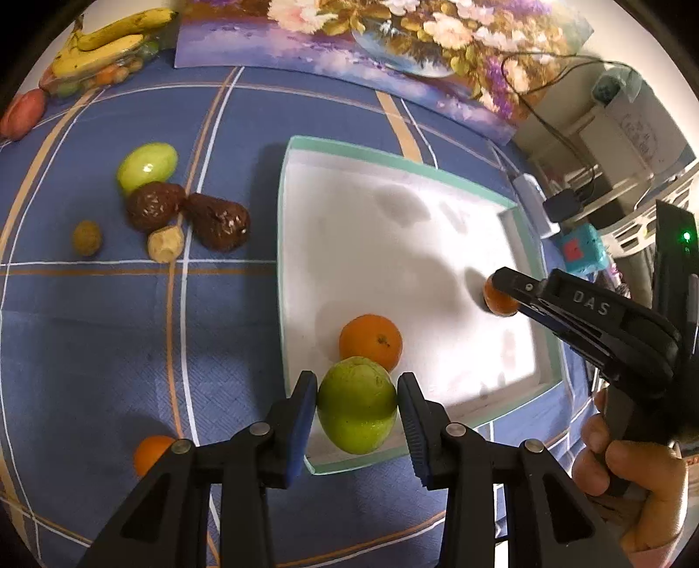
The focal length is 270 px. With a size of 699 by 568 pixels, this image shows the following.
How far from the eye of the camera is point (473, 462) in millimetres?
61

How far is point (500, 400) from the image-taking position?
223 mm

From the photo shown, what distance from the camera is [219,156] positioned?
17.6 centimetres

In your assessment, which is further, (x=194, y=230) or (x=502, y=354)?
(x=502, y=354)

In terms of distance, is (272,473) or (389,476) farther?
(389,476)

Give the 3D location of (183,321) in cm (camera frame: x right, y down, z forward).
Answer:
(-10.5, 0.9, 14.1)

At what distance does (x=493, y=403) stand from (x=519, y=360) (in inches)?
2.54

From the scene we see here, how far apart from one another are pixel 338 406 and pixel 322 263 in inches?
4.29

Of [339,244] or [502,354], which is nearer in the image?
[339,244]

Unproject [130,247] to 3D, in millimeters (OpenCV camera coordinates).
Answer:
(-154, -41, 134)

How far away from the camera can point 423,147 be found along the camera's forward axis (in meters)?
0.275

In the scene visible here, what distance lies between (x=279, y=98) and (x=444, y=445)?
12.85 inches

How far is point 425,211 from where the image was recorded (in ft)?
0.804

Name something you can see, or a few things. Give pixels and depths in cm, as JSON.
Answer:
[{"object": "green fruit", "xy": [356, 406], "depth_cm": 10.4}]

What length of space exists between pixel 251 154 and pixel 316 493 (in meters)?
0.261

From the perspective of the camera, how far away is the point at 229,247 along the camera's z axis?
0.150 m

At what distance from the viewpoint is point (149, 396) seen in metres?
0.120

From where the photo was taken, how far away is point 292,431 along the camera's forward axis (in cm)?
7.9
